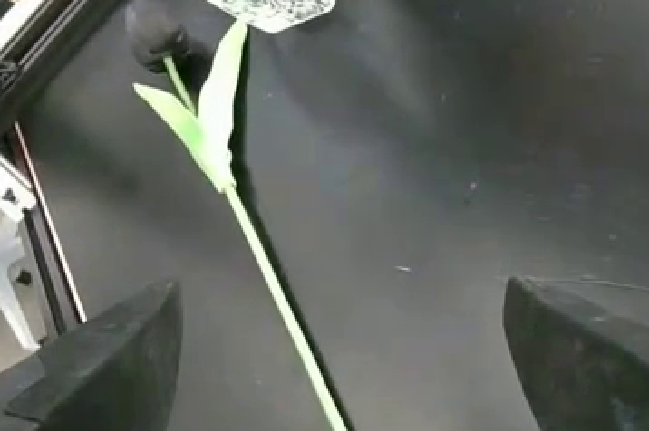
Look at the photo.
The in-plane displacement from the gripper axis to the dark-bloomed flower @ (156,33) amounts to 9.1 cm to the left and 2.8 cm up.
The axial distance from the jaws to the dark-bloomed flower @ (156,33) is 23.9 cm.
